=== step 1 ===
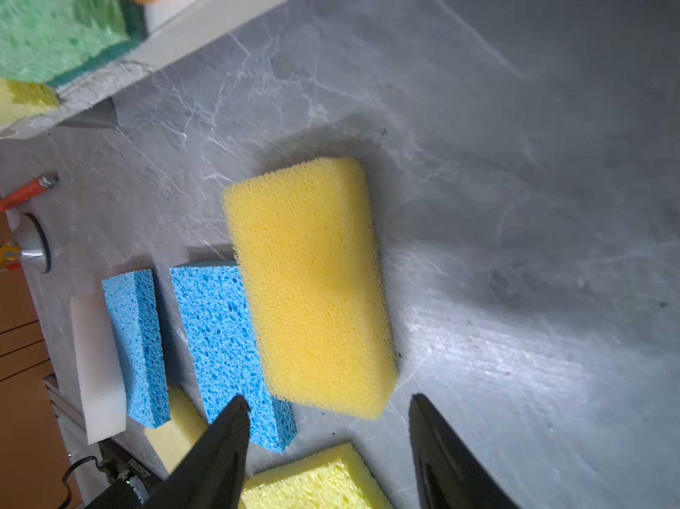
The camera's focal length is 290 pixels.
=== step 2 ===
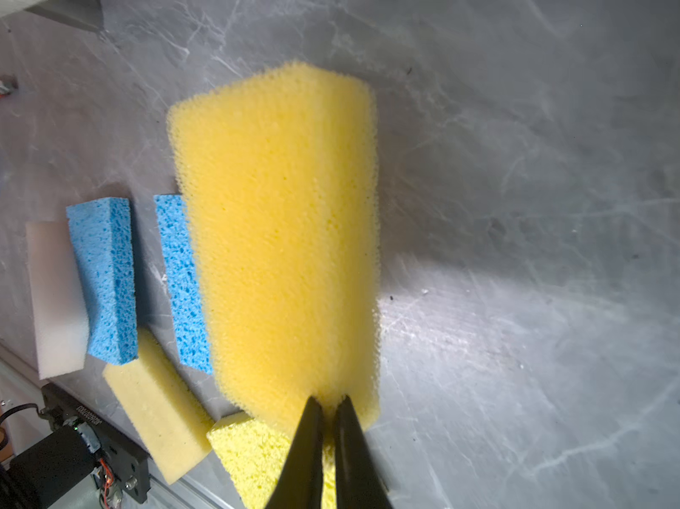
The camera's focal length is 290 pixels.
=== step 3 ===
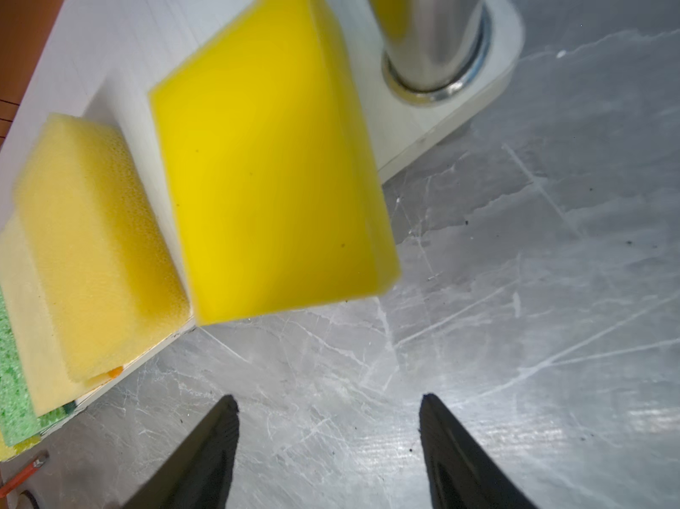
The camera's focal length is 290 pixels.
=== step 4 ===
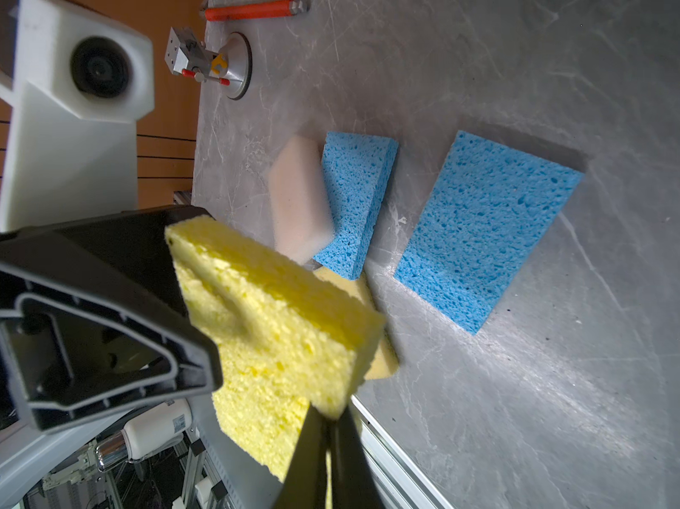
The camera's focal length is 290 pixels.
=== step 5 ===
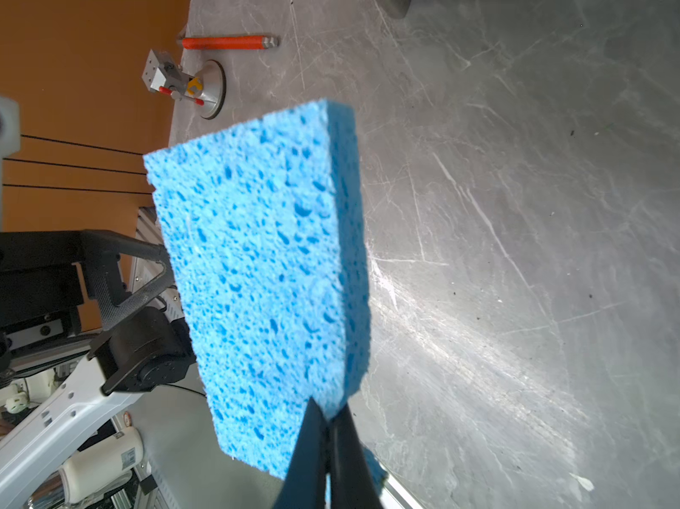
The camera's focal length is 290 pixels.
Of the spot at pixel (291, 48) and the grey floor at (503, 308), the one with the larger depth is the spot at pixel (291, 48).
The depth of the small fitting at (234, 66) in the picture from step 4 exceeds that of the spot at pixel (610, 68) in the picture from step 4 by 0.193 m.
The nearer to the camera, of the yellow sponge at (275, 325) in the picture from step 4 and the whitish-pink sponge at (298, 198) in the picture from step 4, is the yellow sponge.
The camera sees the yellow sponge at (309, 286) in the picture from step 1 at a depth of 0.132 m.
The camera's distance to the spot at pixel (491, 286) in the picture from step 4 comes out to 0.206 m.
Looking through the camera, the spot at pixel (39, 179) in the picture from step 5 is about 0.427 m away.
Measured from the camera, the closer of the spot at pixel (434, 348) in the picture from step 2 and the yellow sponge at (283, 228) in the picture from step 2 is the yellow sponge at (283, 228) in the picture from step 2.
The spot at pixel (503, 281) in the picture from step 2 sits 0.132 m from the camera.
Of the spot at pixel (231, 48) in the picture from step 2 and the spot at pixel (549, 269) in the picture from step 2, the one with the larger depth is the spot at pixel (231, 48) in the picture from step 2.
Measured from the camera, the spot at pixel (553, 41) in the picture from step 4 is 0.175 m away.
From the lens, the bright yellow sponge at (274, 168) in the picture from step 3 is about 0.089 m away.
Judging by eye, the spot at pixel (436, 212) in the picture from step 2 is 0.135 m from the camera.
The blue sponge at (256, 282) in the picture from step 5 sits 0.087 m from the camera.
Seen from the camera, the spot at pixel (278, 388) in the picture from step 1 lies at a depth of 0.157 m.
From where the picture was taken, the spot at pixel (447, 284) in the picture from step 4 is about 0.226 m away.
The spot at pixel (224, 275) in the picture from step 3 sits 0.101 m from the camera.
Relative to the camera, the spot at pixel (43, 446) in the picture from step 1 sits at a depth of 0.515 m.
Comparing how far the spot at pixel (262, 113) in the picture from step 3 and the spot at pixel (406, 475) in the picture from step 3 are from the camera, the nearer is the spot at pixel (262, 113) in the picture from step 3.
